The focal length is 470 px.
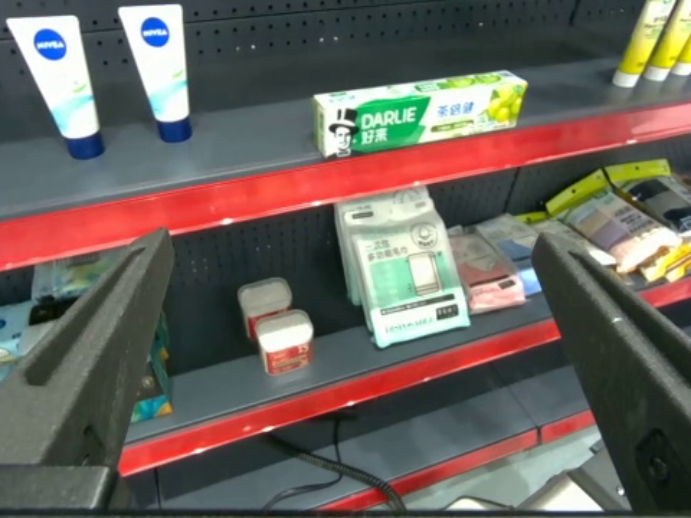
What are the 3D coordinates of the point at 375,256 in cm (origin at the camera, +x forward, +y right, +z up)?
(82.1, 4.9, 0.4)

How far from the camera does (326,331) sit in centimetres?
86.5

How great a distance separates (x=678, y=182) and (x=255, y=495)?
1162 millimetres

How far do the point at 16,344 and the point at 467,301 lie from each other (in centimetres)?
73.7

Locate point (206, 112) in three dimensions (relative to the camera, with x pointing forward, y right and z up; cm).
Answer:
(53.7, -16.1, 16.8)

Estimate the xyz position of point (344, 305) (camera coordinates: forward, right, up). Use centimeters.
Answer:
(90.1, -0.4, -8.9)

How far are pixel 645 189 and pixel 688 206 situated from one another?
8.6cm

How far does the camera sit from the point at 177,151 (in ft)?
1.54

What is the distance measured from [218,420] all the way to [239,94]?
50.2 cm

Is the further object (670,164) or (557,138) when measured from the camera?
(670,164)

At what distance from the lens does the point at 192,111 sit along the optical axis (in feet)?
1.77

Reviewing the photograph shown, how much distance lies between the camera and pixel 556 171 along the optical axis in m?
1.06

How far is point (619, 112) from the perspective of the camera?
0.57 metres

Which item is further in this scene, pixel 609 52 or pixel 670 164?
pixel 670 164

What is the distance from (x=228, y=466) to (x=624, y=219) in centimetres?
98.9

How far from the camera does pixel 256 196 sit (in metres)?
0.46

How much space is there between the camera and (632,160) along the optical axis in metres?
1.11

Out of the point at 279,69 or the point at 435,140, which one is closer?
the point at 435,140

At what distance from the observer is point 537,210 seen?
1112 mm

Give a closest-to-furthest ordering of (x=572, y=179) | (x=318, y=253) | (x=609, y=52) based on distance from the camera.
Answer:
1. (x=609, y=52)
2. (x=318, y=253)
3. (x=572, y=179)

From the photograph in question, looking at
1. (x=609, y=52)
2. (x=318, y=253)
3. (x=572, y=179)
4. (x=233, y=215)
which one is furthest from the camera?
(x=572, y=179)

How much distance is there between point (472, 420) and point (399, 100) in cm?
92.9

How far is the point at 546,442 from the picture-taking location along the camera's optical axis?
1233 millimetres
